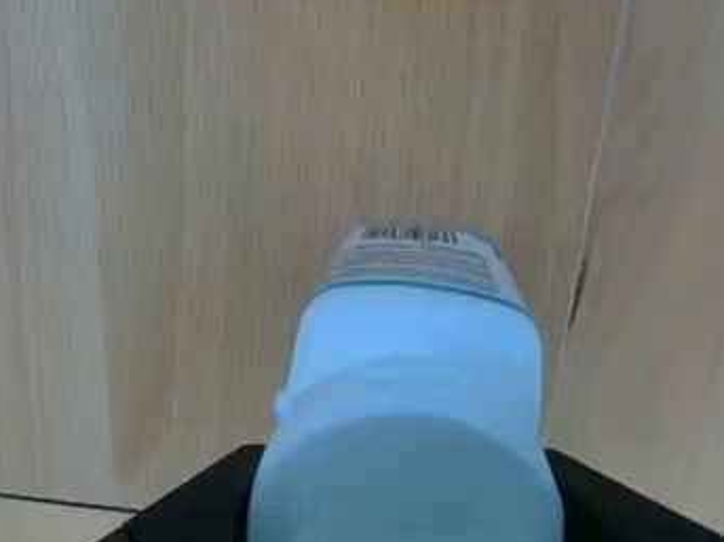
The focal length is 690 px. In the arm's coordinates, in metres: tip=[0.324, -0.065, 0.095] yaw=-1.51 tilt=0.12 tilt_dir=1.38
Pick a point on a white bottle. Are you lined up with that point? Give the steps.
White bottle: at (408, 475)
Where the gripper would land: (400, 484)
Gap right in the picture ≈ 0.001 m
Gap up in the picture ≈ 0.016 m
Picture right, in the arm's axes = (cos(yaw), sin(yaw)) = (cos(-1.51), sin(-1.51)) = (0.061, -0.998)
Picture up, in the arm's axes = (-sin(yaw), cos(yaw)) = (0.998, 0.061)
Move = gap right · picture right + gap up · picture up = 0.001 · (0.061, -0.998) + 0.016 · (0.998, 0.061) = (0.016, 0.000) m
New position = tip + move = (0.324, -0.065) + (0.016, 0.000) = (0.340, -0.065) m
Length of the move = √(0.016² + 0.000²) = 0.016 m
Lined up (within 0.02 m)? 0.016 < 0.02, so yes
